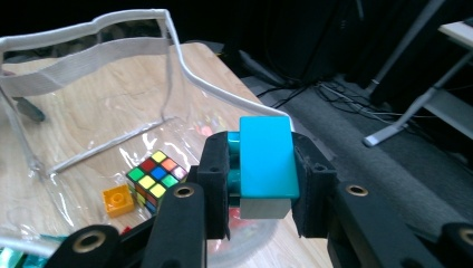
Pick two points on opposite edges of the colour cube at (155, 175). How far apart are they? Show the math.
Real size ~ 6.7 cm
Opposite edges: (136, 198), (171, 159)
Apparent size = sqrt((171 - 136)**2 + (198 - 159)**2) = 52 px
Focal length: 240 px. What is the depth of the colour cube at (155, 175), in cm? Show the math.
Distance = focal length * real size / apparent size = 240 * 6.7 / 52 = 30.9 cm
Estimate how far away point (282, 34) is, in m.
1.580
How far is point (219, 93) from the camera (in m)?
0.213
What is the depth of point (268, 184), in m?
0.084
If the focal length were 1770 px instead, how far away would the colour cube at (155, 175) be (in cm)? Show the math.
Distance = focal length * real size / apparent size = 1770 * 6.7 / 52 = 228.1 cm
